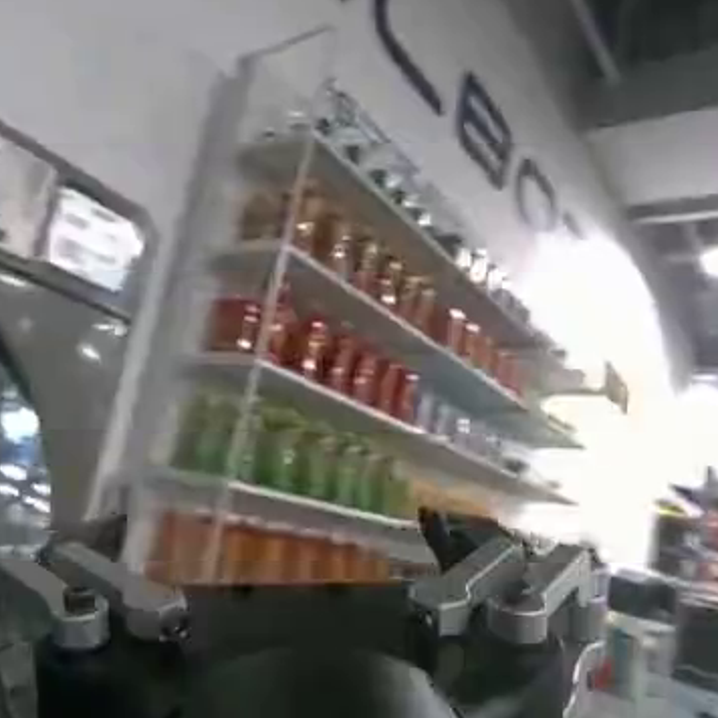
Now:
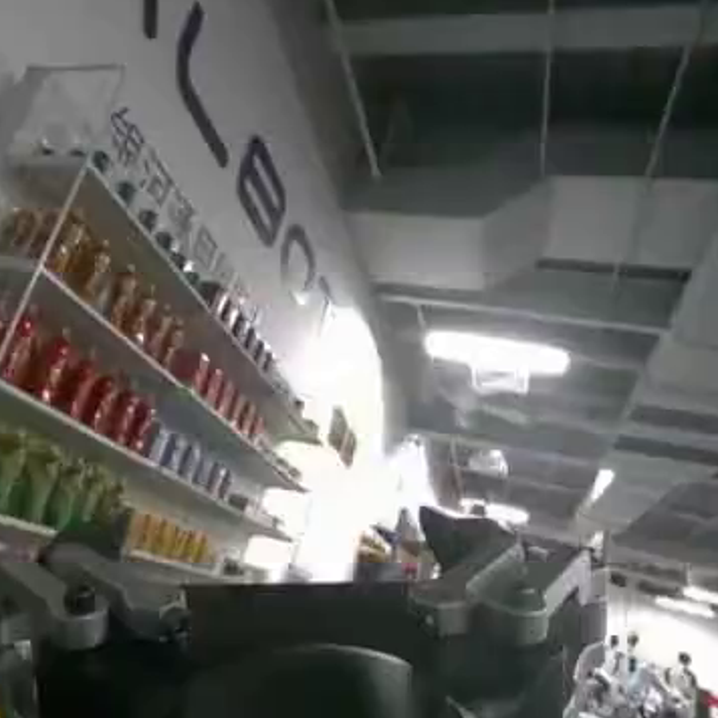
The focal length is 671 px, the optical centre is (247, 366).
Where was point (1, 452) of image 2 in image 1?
[275, 433]
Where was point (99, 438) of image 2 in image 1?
[366, 410]
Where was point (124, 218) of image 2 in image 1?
[355, 183]
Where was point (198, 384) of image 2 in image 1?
[454, 344]
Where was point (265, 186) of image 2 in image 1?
[486, 124]
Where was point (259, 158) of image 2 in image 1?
[474, 95]
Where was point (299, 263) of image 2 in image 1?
[537, 199]
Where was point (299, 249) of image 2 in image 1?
[534, 184]
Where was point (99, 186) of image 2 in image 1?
[328, 153]
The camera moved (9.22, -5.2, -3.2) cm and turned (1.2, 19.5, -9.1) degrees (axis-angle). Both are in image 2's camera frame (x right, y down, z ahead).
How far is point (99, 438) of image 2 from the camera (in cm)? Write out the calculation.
Same point in image 1: (366, 410)
Lens distortion: small
Without the rotation = (366, 410) rotated by (-1.2, -19.5, 9.1) degrees = (127, 424)
Disparity in x = 127 - 99 = 28 px
Pixels from centre = 127 - 247 = -120 px
Depth = (focal length * move right - pixels from centre * move ahead) / disparity = (671 * 9.22 - (-120) * (-3.2)) / 28 = (6186.62 - 384) / 28 = 5802.62 / 28 = 207.2 cm
